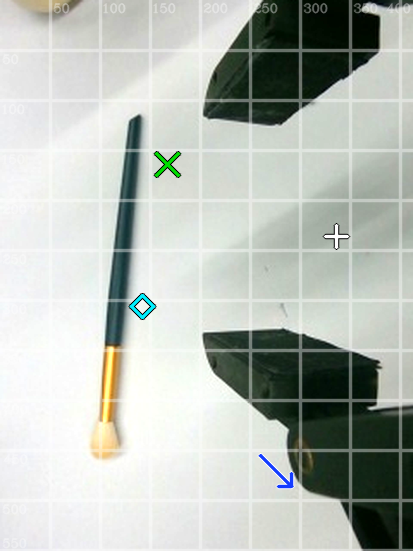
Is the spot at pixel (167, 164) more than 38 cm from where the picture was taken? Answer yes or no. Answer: no
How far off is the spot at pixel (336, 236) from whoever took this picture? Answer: 15.7 cm
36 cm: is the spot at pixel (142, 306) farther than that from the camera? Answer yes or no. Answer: no
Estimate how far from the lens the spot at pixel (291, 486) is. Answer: 16.5 cm
